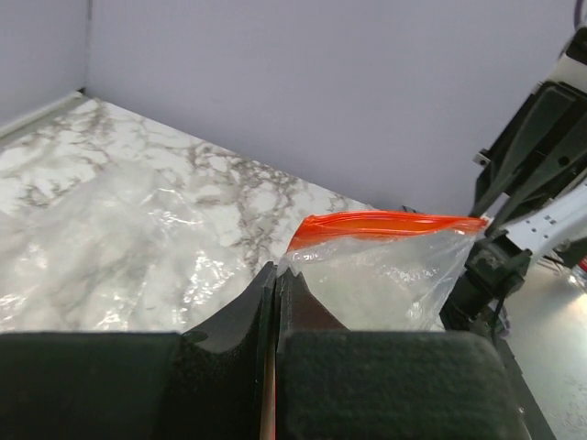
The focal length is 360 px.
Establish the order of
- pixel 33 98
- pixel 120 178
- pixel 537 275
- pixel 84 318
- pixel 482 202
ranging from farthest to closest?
1. pixel 537 275
2. pixel 33 98
3. pixel 120 178
4. pixel 84 318
5. pixel 482 202

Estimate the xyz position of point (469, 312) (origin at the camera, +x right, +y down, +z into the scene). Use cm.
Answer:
(28.9, 14.6, 59.9)

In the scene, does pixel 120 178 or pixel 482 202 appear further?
pixel 120 178

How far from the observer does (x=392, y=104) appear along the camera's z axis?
28.67 inches

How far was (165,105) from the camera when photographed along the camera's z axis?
29.63 inches

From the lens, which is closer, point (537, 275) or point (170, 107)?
point (170, 107)

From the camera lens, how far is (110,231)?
0.452 m

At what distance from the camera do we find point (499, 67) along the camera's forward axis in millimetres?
677

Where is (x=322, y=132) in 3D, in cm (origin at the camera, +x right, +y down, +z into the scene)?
(5.4, -19.7, 76.6)

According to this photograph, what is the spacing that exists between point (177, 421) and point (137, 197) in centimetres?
54.1

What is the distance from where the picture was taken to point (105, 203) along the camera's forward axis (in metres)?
0.488

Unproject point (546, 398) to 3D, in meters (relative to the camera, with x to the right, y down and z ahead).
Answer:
(0.377, 0.262, 0.537)

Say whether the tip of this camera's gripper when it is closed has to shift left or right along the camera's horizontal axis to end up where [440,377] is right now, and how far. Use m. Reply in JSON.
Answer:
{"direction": "right", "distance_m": 0.020}

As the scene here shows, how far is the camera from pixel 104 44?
0.693 meters

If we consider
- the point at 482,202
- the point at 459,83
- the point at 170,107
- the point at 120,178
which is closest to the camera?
the point at 482,202

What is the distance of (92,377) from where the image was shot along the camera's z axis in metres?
0.031

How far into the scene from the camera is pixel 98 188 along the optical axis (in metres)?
0.505

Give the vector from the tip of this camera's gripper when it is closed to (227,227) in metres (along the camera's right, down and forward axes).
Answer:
(-0.099, -0.014, 0.405)

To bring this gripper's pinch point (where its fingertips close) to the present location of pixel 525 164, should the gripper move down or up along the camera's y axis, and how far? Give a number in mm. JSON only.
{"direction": "up", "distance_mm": 69}

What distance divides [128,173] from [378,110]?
48.9 cm

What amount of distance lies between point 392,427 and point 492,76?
32.07 inches

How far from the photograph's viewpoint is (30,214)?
42.4 centimetres

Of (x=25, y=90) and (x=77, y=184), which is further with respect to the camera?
(x=25, y=90)

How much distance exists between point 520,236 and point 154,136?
25.67 inches

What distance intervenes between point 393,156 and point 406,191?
0.319 ft

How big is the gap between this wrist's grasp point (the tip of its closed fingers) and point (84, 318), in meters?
0.296

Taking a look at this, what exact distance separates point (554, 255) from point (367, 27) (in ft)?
2.925
